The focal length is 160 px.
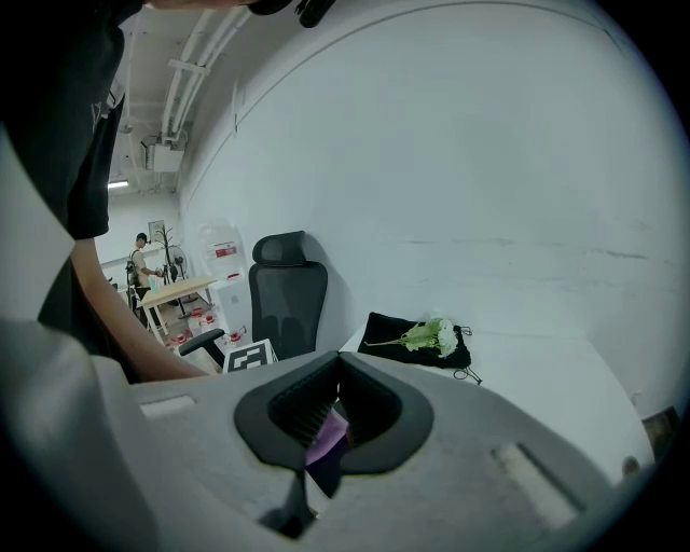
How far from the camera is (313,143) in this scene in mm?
657

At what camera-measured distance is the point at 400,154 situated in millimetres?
483

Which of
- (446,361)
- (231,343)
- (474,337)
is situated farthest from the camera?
(231,343)

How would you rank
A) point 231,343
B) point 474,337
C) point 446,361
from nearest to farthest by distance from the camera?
point 446,361
point 474,337
point 231,343

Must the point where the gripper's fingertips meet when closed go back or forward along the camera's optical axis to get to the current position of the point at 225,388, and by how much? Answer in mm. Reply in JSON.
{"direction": "back", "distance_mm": 52}

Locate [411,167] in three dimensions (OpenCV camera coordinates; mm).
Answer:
(228, -367, 475)

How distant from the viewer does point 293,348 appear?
2.459 ft

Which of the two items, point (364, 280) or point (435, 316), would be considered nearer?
point (435, 316)

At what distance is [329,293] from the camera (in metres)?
0.745

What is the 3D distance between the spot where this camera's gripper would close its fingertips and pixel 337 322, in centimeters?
66.4

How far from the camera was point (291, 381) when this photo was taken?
0.068 meters

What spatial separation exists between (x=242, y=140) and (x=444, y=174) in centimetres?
152.6

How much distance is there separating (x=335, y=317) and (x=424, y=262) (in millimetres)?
456

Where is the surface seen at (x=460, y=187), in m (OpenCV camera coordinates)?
(0.358, -0.270, 0.403)

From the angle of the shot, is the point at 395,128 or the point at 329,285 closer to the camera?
the point at 395,128

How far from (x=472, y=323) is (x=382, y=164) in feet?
2.115

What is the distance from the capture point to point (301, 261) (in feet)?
2.215

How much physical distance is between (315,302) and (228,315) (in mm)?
841

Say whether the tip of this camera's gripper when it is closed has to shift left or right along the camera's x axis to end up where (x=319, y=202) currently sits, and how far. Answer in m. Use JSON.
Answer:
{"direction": "left", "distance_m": 0.105}

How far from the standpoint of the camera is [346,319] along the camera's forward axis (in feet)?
2.367

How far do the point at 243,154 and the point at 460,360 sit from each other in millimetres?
1742

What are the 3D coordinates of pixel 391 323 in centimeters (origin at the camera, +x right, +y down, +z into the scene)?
(17.8, 18.5, 58.5)

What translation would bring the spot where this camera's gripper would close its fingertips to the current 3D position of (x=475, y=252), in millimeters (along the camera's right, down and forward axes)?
(408, -120, 310)

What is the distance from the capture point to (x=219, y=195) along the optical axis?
125.3 centimetres

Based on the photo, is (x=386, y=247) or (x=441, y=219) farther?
(x=386, y=247)

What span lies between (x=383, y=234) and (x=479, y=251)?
0.324 meters

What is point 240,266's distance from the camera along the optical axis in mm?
1180
